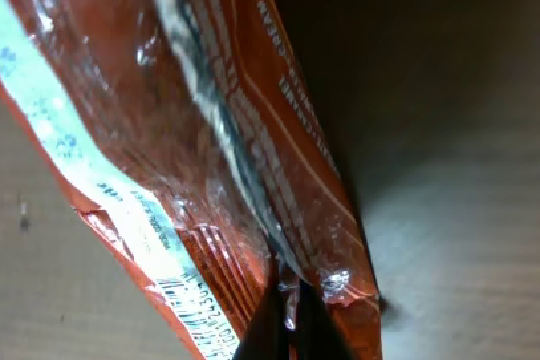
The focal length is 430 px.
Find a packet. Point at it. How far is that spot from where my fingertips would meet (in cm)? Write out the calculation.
Where the fingertips would meet: pixel (277, 324), depth ~ 9.5 cm
Packet: pixel (130, 49), depth ~ 6.3 cm
Forward = object depth - fingertip depth = 6.3 - 9.5 = -3.2 cm
Right of the fingertips ~ -2.1 cm
Down from the fingertips ~ -5.2 cm
Straight-line distance = sqrt(forward**2 + right**2 + down**2) = sqrt((-3.2)**2 + (-2.1)**2 + (-5.2)**2) = 6.5 cm
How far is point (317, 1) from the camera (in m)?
0.065
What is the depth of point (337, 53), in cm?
7.0
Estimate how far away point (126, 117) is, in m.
0.068
